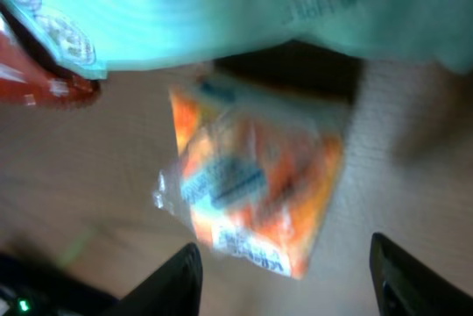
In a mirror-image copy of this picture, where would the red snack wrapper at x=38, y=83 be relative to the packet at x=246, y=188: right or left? Right.
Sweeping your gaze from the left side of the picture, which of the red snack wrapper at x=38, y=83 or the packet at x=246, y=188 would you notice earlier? The red snack wrapper.
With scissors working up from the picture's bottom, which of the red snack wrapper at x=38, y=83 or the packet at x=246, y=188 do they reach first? The packet.
